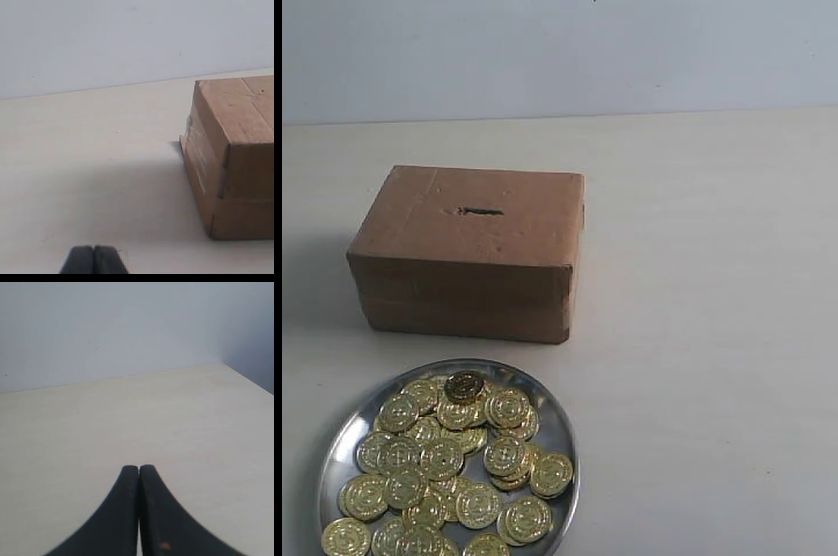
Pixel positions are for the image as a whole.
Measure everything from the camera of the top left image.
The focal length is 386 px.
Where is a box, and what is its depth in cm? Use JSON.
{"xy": [272, 165], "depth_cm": 30.8}
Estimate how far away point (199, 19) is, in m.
0.63
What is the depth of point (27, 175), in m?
0.48
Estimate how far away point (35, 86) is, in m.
0.67
